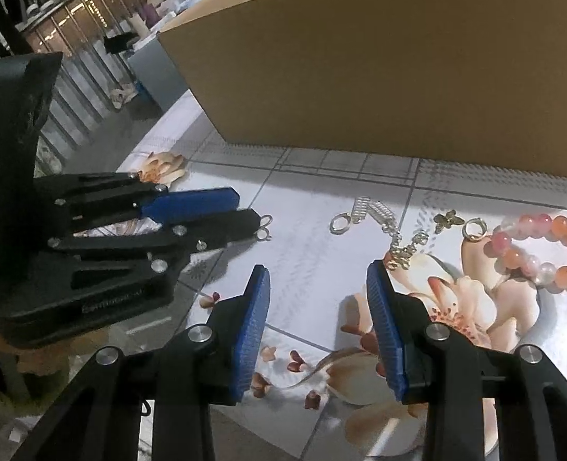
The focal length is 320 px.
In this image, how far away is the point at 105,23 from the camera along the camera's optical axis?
6.263ft

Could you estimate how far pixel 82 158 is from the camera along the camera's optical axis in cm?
191.9

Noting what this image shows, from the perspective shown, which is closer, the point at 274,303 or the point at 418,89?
the point at 418,89

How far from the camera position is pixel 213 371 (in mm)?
72

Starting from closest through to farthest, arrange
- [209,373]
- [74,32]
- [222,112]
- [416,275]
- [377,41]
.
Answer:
1. [209,373]
2. [377,41]
3. [416,275]
4. [222,112]
5. [74,32]

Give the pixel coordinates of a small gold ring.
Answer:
(475,227)

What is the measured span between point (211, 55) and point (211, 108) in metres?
0.058

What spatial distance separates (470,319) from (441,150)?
9.5 cm

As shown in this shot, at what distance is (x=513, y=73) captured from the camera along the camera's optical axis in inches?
3.77

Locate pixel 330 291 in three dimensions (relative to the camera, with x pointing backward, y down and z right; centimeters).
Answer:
(-15.5, 3.0, 2.3)

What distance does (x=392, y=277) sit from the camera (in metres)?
0.145

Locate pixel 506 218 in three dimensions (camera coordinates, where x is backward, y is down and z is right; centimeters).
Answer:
(-13.2, -0.3, 11.0)

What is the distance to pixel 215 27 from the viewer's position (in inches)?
6.00

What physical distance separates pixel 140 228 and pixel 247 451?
0.188 m

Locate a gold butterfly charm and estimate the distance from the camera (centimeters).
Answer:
(448, 219), 14.6 centimeters

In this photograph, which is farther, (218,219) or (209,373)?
(218,219)

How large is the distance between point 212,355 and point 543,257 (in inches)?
5.49

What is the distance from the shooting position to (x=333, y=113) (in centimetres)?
17.6

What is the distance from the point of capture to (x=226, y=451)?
0.417 ft
